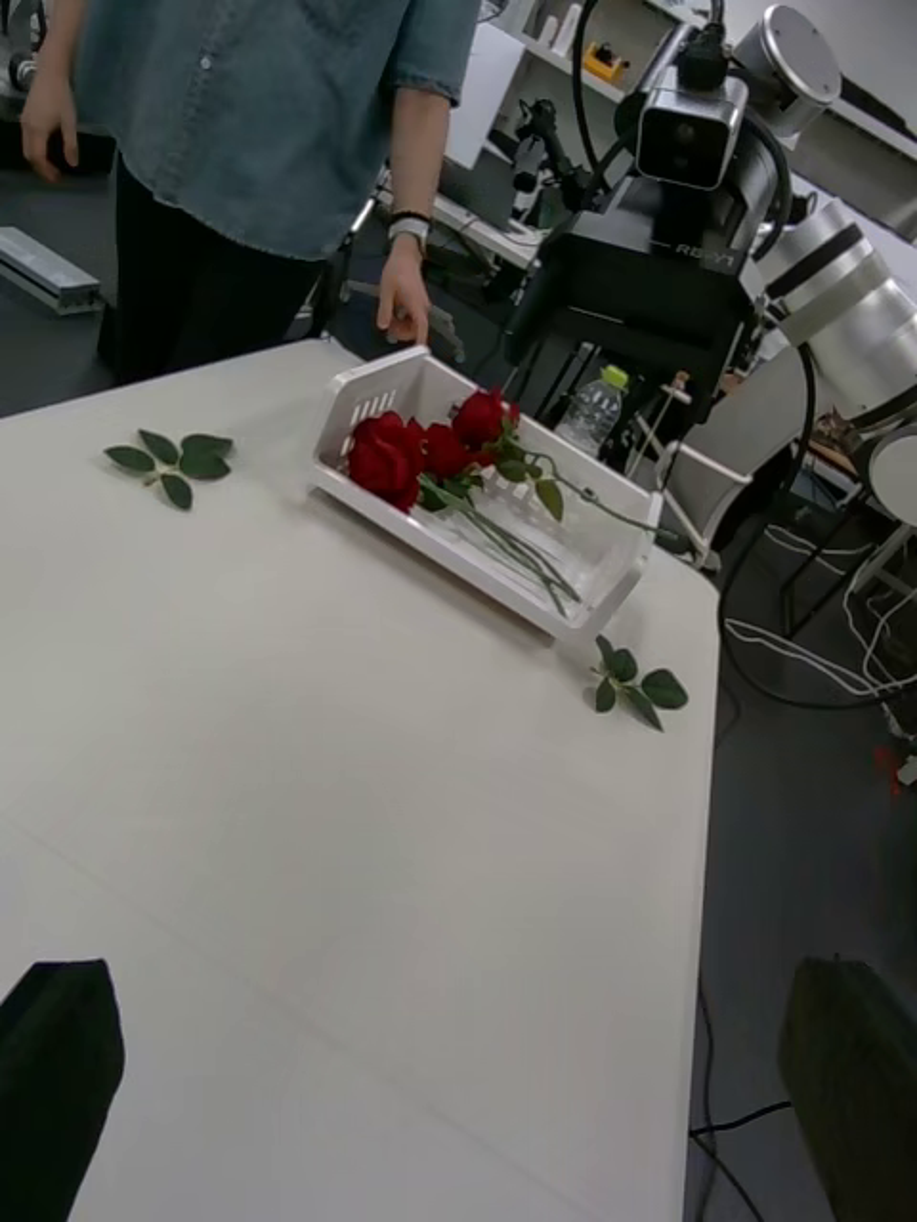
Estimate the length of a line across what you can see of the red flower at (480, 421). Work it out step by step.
Actual size ≈ 6.7 cm
Endpoints: (462, 441), (501, 401)
Apparent size = √((501 − 462)² + (441 − 401)²) = 56 px
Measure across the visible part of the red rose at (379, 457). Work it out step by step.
Actual size ≈ 7.8 cm
Endpoints: (349, 451), (422, 466)
Apparent size = √((422 − 349)² + (466 − 451)²) = 75 px
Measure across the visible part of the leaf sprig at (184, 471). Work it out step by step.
Actual size ≈ 10.4 cm
Endpoints: (118, 467), (228, 474)
Apparent size = √((228 − 118)² + (474 − 467)²) = 110 px
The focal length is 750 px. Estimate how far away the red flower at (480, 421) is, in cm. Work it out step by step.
Distance = focal length × actual size / apparent size = 750 × 6.7 / 56 = 89.7 cm
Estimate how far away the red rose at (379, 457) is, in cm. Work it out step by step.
Distance = focal length × actual size / apparent size = 750 × 7.8 / 75 = 78.0 cm
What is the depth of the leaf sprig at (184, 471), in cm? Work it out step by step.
Distance = focal length × actual size / apparent size = 750 × 10.4 / 110 = 70.9 cm
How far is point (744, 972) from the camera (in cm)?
160.8
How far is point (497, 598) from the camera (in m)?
0.76
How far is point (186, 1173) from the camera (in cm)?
32.6
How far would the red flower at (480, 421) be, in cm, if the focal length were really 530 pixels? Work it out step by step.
Distance = focal length × actual size / apparent size = 530 × 6.7 / 56 = 63.4 cm
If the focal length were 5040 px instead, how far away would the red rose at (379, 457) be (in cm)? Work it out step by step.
Distance = focal length × actual size / apparent size = 5040 × 7.8 / 75 = 524.2 cm
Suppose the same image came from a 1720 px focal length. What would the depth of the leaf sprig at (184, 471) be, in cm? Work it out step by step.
Distance = focal length × actual size / apparent size = 1720 × 10.4 / 110 = 162.6 cm
